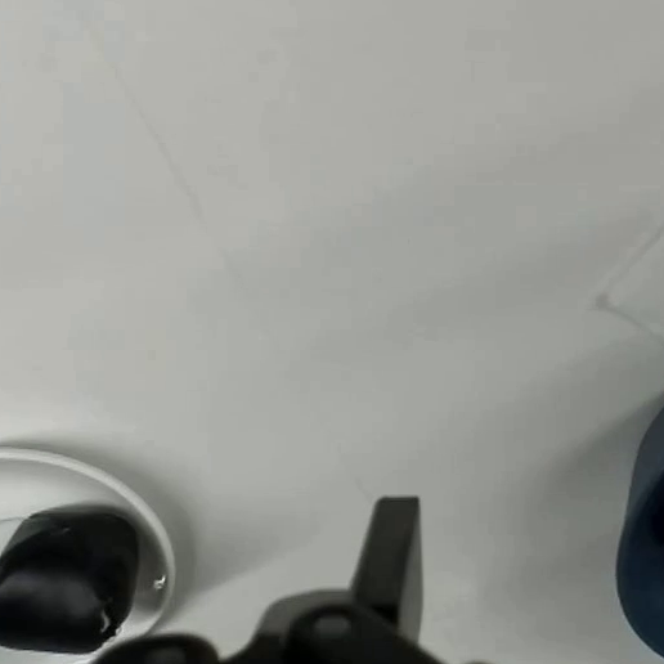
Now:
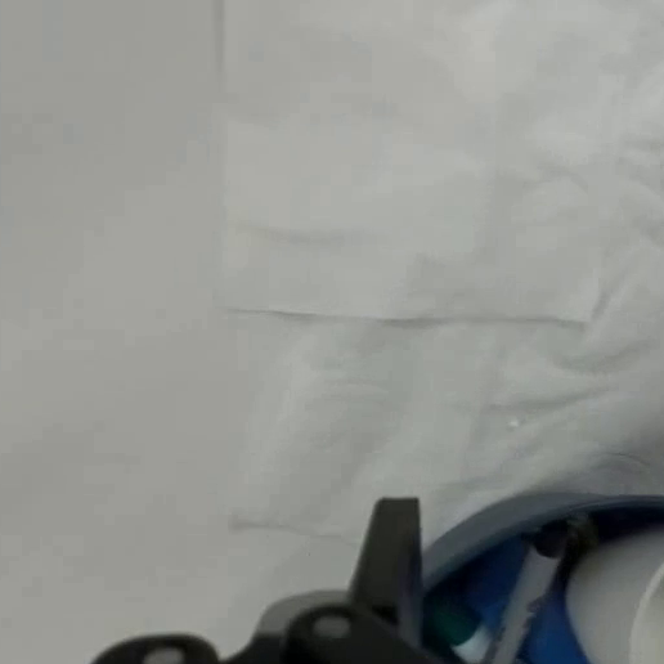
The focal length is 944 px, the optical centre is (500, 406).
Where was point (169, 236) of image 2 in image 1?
[658, 70]
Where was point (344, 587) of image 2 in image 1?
[644, 376]
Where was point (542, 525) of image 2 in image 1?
out of view
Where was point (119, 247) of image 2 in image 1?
[621, 68]
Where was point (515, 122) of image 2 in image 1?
out of view
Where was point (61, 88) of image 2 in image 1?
out of view
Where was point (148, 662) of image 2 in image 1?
on the gripper
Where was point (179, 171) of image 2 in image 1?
out of view
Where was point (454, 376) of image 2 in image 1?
out of view
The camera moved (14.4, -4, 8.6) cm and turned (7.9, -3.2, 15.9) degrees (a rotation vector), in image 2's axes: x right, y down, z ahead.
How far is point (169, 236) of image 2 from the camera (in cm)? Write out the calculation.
In image 1: (658, 70)
Lens distortion: small
Without the rotation = (658, 70) rotated by (-7.9, 3.2, -15.9) degrees = (627, 171)
Shift in x = 627 - 169 = 458 px
Pixels from centre = 627 - 500 = 127 px
Depth = (focal length × move right - pixels from centre × move ahead) / shift = (944 × 14.4 - 127 × 8.6) / 458 = (13593.6 - 1092.2) / 458 = 12501.4 / 458 = 27.3 cm
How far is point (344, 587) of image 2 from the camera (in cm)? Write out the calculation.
In image 1: (644, 376)
Lens distortion: small
Without the rotation = (644, 376) rotated by (-7.9, 3.2, -15.9) degrees = (702, 459)
Shift in x = 702 - 344 = 358 px
Pixels from centre = 702 - 500 = 202 px
Depth = (focal length × move right - pixels from centre × move ahead) / shift = (944 × 14.4 - 202 × 8.6) / 358 = (13593.6 - 1737.2) / 358 = 11856.4 / 358 = 33.1 cm
